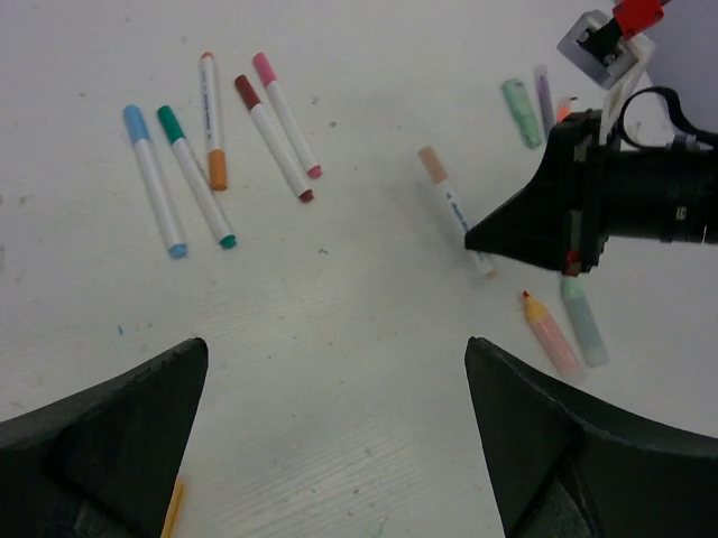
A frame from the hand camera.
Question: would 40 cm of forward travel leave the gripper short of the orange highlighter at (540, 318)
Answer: Nope.

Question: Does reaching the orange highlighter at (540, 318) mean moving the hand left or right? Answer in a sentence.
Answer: Measured against the claw, the orange highlighter at (540, 318) lies right.

